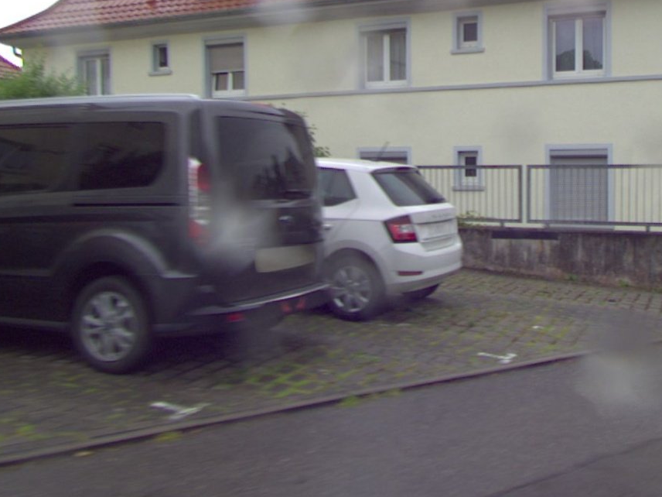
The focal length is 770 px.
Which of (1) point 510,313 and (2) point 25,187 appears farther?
(1) point 510,313

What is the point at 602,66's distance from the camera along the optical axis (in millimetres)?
14142

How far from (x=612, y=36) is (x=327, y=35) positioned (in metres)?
6.34

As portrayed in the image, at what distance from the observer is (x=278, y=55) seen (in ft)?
58.4

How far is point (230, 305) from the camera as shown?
16.6 feet

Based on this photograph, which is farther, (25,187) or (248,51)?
(248,51)

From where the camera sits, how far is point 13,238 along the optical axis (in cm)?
567

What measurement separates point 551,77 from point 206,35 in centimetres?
859

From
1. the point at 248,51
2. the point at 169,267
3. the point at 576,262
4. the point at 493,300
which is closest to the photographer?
the point at 169,267

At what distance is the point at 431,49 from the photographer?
51.8 ft

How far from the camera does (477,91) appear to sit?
15360 mm

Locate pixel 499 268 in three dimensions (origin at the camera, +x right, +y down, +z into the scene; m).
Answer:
(2.41, 0.28, 10.83)

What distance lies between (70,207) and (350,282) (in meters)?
2.68

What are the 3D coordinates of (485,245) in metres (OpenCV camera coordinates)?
(2.24, -0.04, 10.91)

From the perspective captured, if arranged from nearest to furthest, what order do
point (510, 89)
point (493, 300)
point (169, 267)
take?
1. point (169, 267)
2. point (493, 300)
3. point (510, 89)

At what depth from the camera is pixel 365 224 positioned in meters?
7.13

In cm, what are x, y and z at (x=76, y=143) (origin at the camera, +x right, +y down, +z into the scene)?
(-171, -69, 548)

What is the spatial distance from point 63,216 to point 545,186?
439 inches

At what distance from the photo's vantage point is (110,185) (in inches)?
212

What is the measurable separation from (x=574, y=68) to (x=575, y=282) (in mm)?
6393

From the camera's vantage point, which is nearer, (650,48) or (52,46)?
(650,48)

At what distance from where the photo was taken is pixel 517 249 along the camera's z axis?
35.0 ft

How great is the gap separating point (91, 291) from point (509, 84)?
11.4 meters
